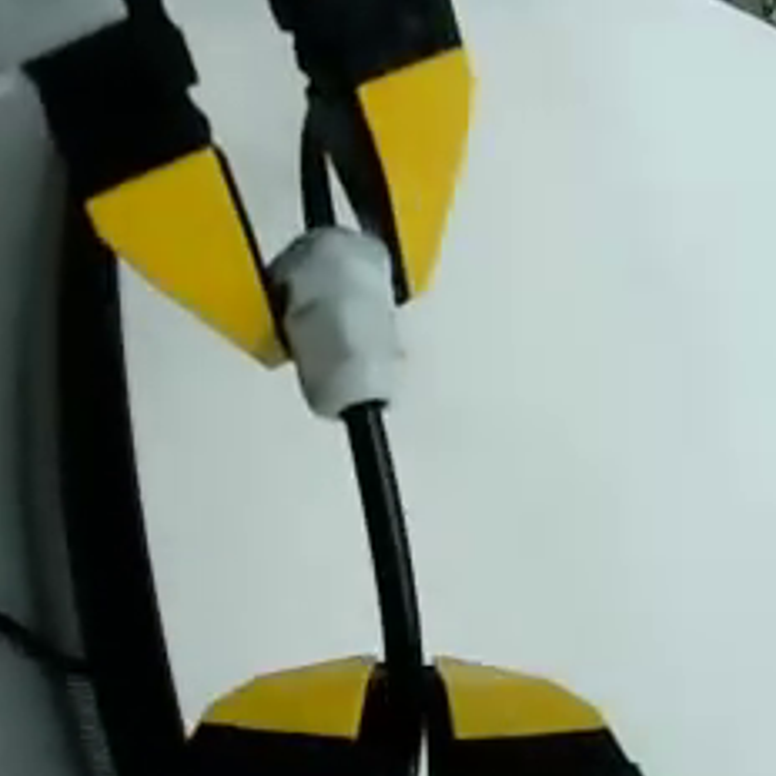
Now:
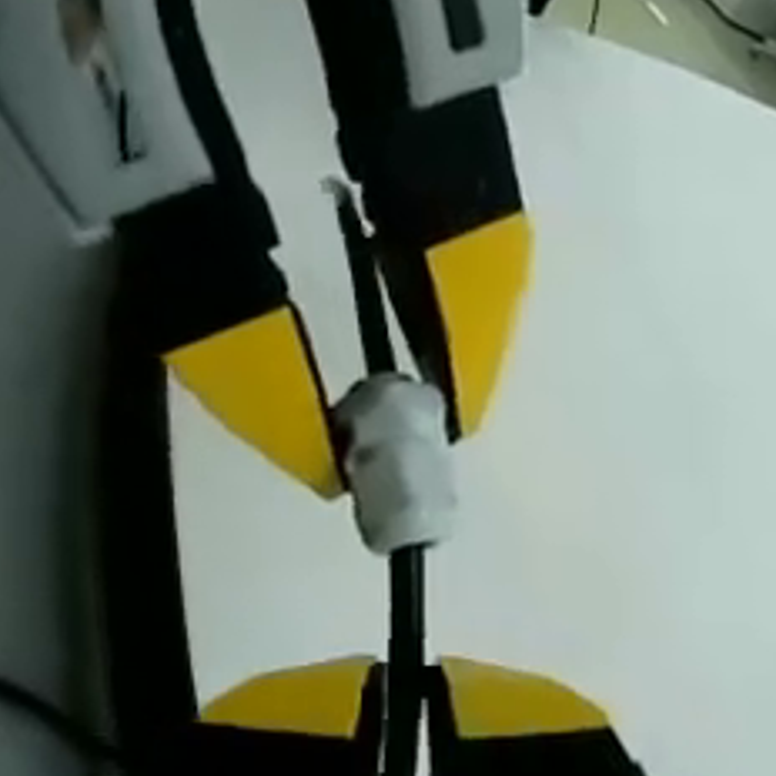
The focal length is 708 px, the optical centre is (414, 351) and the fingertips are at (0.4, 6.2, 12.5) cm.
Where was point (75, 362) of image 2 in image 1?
[31, 298]
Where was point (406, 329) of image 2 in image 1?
[347, 186]
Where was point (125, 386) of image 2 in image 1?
[79, 313]
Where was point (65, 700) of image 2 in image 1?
[32, 618]
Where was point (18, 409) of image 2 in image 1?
out of view
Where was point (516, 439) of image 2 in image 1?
[475, 330]
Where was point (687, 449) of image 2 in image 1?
[658, 343]
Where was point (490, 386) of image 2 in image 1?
[437, 236]
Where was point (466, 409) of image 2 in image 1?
[413, 266]
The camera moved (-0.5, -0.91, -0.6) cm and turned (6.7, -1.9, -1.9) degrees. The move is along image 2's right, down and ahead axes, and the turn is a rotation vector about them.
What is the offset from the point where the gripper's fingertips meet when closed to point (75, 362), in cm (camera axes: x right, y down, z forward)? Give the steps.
In image 1: (31, 298)
Lens distortion: too large to triangulate
Depth: about 25.0 cm
Right of the camera: about -13.0 cm
Down from the camera: about 0.4 cm
Offset = (right, down, depth) - fingertips = (-13.0, 0.4, 25.0) - (0.4, 6.2, 12.5) = (-13.4, -5.8, 12.5) cm
Between the fingers? no
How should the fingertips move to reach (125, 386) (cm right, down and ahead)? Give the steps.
In image 1: (79, 313)
Lens distortion: too large to triangulate
Depth: about 25.9 cm
Right of the camera: about -11.2 cm
Down from the camera: about 1.3 cm
Offset = (right, down, depth) - fingertips = (-11.2, 1.3, 25.9) - (0.4, 6.2, 12.5) = (-11.6, -4.9, 13.4) cm
Between the fingers? no
